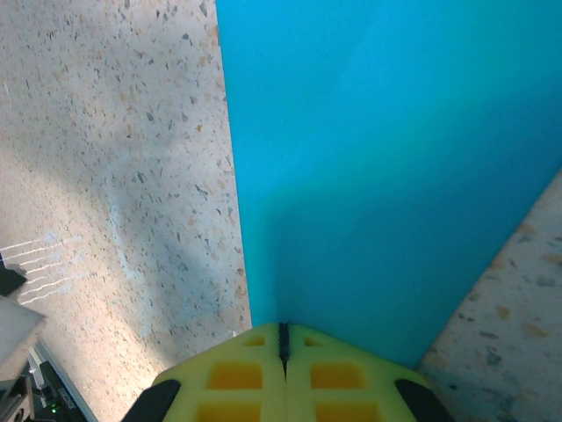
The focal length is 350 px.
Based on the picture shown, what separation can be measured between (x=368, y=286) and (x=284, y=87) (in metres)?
0.045

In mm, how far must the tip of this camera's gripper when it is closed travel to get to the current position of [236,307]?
23

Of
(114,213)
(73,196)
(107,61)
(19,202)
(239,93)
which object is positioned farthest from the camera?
(19,202)

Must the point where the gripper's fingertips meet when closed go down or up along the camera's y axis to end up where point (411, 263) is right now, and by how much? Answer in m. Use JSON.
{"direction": "up", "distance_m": 0.026}

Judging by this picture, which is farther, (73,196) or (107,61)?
(73,196)

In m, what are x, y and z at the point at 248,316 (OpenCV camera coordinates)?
(-0.010, 0.031, 0.106)

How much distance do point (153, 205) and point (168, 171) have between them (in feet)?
0.068

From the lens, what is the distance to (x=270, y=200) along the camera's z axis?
0.084 meters

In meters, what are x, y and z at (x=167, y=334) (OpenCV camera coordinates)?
(-0.052, 0.054, 0.155)

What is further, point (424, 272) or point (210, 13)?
point (210, 13)

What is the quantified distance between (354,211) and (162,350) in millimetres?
137

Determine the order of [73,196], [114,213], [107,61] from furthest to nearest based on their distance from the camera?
[73,196]
[114,213]
[107,61]

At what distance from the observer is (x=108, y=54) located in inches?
4.93

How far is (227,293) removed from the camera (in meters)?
0.111

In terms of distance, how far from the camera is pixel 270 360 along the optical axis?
70 millimetres

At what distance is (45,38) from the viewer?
0.165m

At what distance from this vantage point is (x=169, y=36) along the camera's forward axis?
98 millimetres

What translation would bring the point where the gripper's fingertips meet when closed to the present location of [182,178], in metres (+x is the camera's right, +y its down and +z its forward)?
(-0.034, -0.046, 0.019)

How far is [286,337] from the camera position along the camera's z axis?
0.081m

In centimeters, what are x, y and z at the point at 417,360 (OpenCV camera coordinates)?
(2.7, 2.9, 6.8)

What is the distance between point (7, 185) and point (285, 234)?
37.3 cm

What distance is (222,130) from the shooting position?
0.302ft

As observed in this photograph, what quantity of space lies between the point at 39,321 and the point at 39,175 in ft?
0.710

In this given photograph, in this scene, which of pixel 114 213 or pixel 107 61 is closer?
pixel 107 61

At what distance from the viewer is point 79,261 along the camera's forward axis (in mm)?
225

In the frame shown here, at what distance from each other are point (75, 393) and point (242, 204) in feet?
1.413

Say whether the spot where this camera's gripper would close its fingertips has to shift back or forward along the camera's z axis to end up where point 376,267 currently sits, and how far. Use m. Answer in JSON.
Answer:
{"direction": "back", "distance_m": 0.025}
